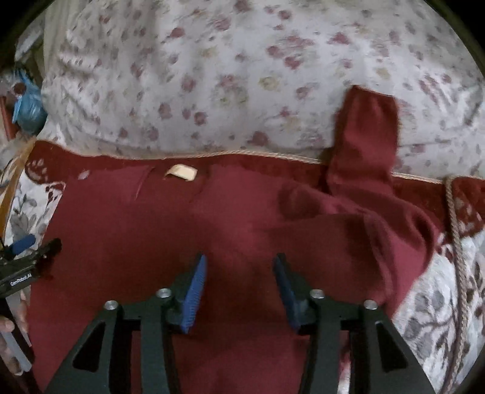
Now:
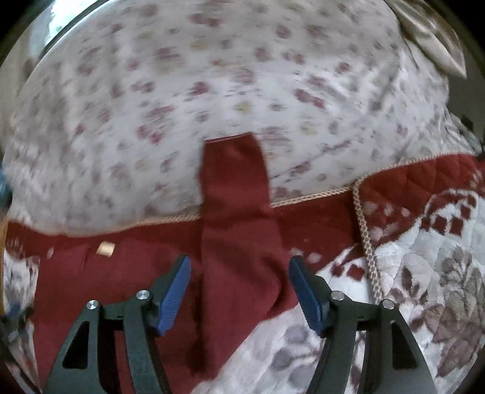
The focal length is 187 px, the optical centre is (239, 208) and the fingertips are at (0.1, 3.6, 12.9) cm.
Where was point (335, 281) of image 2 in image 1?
[439, 258]
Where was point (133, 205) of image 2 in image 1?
[237, 126]
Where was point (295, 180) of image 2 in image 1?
[411, 156]
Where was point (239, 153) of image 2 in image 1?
[381, 111]
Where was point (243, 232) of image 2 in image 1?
[369, 191]
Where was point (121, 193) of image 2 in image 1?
[226, 108]
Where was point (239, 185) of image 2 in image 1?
[375, 141]
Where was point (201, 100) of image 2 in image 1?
[344, 49]
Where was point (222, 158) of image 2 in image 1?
[366, 109]
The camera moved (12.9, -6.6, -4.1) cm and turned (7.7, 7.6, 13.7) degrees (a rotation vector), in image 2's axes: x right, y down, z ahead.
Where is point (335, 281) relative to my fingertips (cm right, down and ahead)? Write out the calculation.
Same point in image 1: (439, 258)
Lens distortion: too large to triangulate
Depth by eye ≈ 19.0 cm
Right of the camera ≈ 11.4 cm
Down from the camera ≈ 8.6 cm
From the fingertips = (right, down, depth) − fingertips = (11.4, 8.6, 19.0) − (0.1, 3.6, 12.9) = (11.3, 5.0, 6.1) cm
Would closing now pinch that exact spot? no
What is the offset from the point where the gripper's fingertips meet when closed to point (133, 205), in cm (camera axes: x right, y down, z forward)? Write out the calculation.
Same point in image 1: (237, 126)
Lens distortion: too large to triangulate
Depth by eye ≈ 29.4 cm
Right of the camera ≈ -18.9 cm
Down from the camera ≈ -0.6 cm
From the fingertips = (right, down, depth) − fingertips = (-18.9, -0.6, 29.4) − (0.1, 3.6, 12.9) = (-19.0, -4.2, 16.5) cm
Would closing now pinch that exact spot? no
